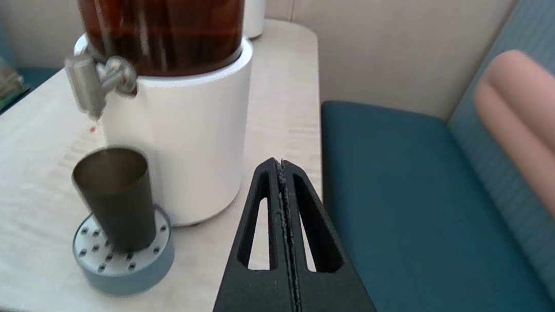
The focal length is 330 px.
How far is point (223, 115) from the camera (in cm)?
39.6
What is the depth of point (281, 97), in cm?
80.9
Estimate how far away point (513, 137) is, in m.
0.951
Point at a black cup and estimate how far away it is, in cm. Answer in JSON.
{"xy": [111, 171], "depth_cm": 38.3}
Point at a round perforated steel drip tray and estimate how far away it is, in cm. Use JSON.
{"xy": [120, 273], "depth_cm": 38.5}
